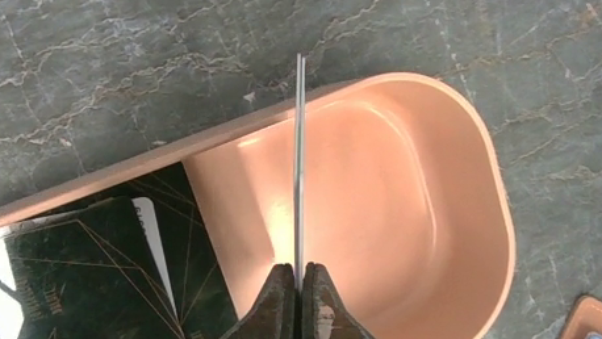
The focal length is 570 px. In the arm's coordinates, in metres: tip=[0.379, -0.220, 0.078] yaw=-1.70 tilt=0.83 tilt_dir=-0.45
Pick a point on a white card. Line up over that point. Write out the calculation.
White card: pixel (145, 208)
Spot straight below the gripper: (249, 242)
Offset right in the image ≈ -0.036 m
Offset up in the image ≈ 0.015 m
Image right, in the arm's axes = (cos(yaw), sin(yaw)) = (cos(-1.70), sin(-1.70)) = (-0.129, -0.992)
Image up, in the arm's axes = (-sin(yaw), cos(yaw)) = (0.992, -0.129)
Move = offset right × image right + offset up × image up = -0.036 × (-0.129, -0.992) + 0.015 × (0.992, -0.129) = (0.020, 0.034) m
Target = tip + move = (0.379, -0.220) + (0.020, 0.034) = (0.399, -0.186) m
Distance to move = √(0.020² + 0.034²) = 0.039 m
Lined up before the move (within 0.02 m)? 0.039 ≥ 0.02, so no
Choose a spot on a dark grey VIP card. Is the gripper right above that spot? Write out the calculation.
Dark grey VIP card: pixel (63, 283)
Spot straight below the gripper: (249, 242)
Offset right in the image ≈ -0.061 m
Offset up in the image ≈ -0.006 m
Image right, in the arm's axes = (cos(yaw), sin(yaw)) = (cos(-1.70), sin(-1.70)) = (-0.129, -0.992)
Image up, in the arm's axes = (-sin(yaw), cos(yaw)) = (0.992, -0.129)
Move = offset right × image right + offset up × image up = -0.061 × (-0.129, -0.992) + (-0.006) × (0.992, -0.129) = (0.002, 0.061) m
Target = tip + move = (0.379, -0.220) + (0.002, 0.061) = (0.381, -0.159) m
Distance to move = √(0.002² + 0.061²) = 0.061 m
Lined up (within 0.02 m)? 0.061 ≥ 0.02, so no
